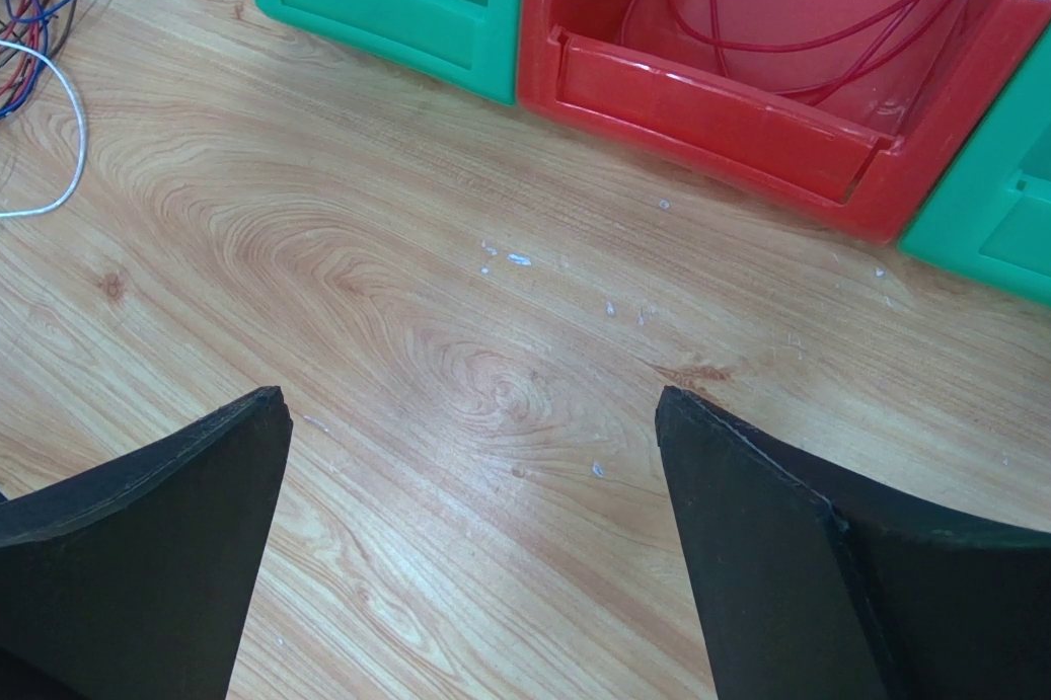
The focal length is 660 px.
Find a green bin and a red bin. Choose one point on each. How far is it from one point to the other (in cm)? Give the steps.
Green bin: pixel (425, 17), depth ≈ 21.8 cm
Red bin: pixel (803, 80), depth ≈ 21.2 cm
Gap in the image plane ≈ 12.6 cm
Depth gap = 21.8 − 21.2 = 0.6 cm
Straight-line distance = √(gap in the image plane² + depth gap²) = √(12.6² + 0.6²) = 12.6 cm
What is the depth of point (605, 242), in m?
0.230
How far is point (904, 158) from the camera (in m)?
0.158
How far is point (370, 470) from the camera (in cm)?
24.9
